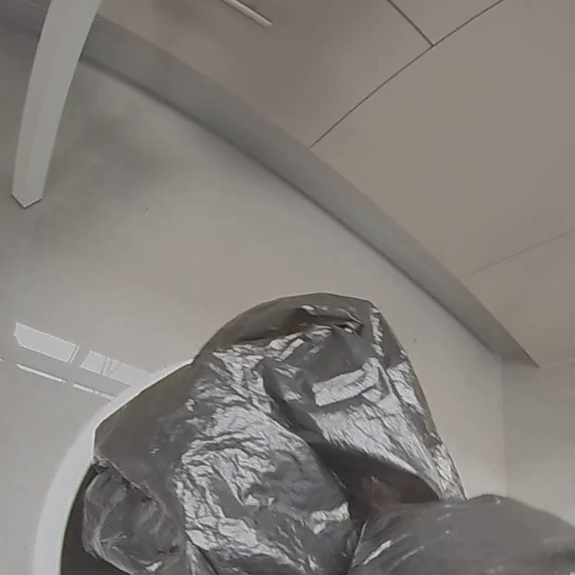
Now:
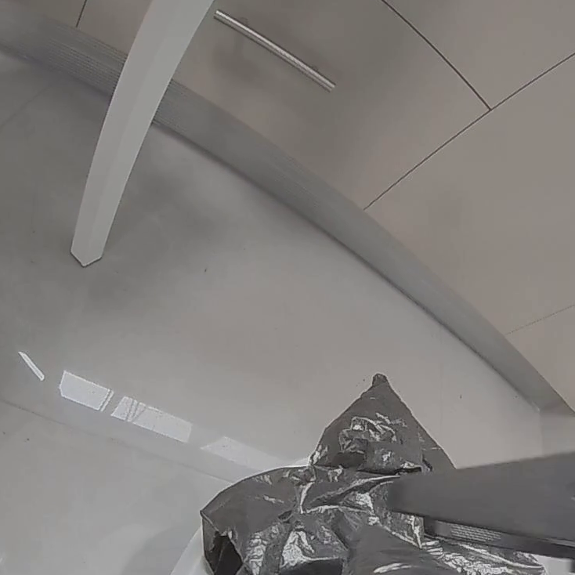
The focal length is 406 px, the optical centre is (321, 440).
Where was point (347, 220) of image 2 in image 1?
[297, 160]
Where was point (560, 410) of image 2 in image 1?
[521, 359]
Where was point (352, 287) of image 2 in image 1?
[302, 227]
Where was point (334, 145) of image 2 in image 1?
[276, 83]
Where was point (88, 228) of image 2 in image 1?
[26, 169]
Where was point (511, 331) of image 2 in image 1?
[466, 275]
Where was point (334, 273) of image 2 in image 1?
[283, 214]
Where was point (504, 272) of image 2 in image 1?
[456, 213]
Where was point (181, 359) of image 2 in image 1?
[119, 295]
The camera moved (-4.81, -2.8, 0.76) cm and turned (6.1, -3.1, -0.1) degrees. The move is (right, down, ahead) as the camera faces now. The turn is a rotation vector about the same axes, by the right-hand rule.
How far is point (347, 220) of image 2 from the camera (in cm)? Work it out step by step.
Same point in image 1: (297, 160)
Lens distortion: too large to triangulate
Depth ≈ 61.3 cm
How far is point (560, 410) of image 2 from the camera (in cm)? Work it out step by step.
Same point in image 1: (521, 359)
Lens distortion: too large to triangulate
Depth ≈ 100.6 cm
